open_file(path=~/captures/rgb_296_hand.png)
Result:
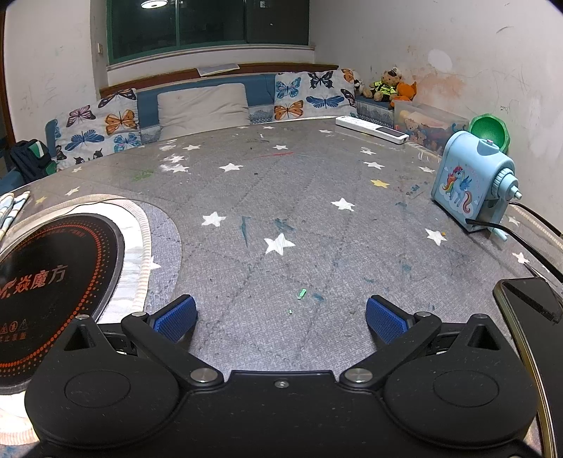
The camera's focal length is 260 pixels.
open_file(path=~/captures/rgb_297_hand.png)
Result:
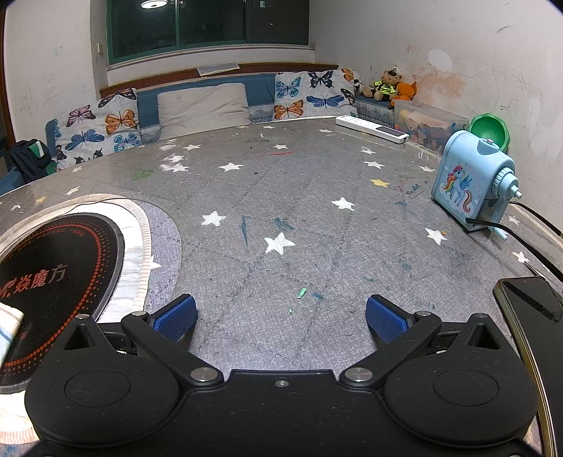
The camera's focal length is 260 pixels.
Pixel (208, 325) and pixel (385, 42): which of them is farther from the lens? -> Pixel (385, 42)
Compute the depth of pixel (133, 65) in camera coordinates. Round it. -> ~66 in
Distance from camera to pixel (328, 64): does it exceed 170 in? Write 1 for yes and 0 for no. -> 0
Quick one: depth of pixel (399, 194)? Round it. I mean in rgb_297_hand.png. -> ~11 in
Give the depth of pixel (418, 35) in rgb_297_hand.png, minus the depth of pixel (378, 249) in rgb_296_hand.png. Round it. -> 41 in
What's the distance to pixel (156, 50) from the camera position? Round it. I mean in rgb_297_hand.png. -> ~72 in
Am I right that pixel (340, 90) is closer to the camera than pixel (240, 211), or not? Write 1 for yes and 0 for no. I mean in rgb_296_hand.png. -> 0
